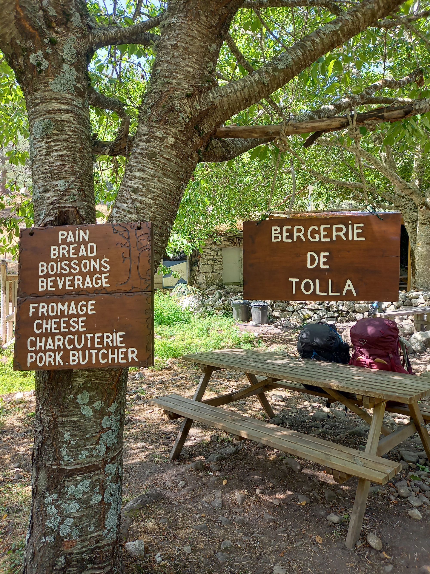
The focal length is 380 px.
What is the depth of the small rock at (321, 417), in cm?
420.7
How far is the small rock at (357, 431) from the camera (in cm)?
372.1
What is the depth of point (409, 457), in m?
3.246
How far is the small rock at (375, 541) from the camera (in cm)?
229.1
